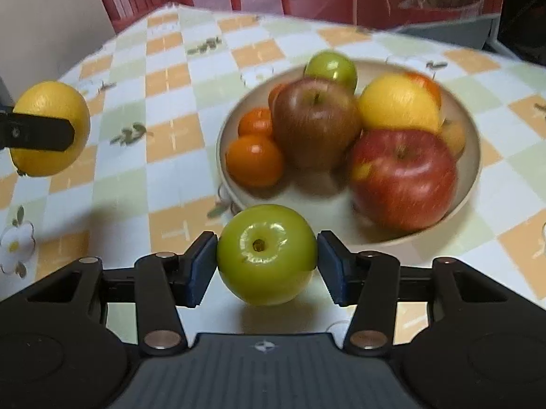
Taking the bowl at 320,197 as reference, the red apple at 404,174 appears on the right side in the photo.
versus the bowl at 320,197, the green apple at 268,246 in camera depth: closer
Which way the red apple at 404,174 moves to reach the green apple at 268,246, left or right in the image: left.
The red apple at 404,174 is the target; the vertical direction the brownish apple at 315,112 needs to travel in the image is down.
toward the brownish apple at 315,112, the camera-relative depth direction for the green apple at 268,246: farther
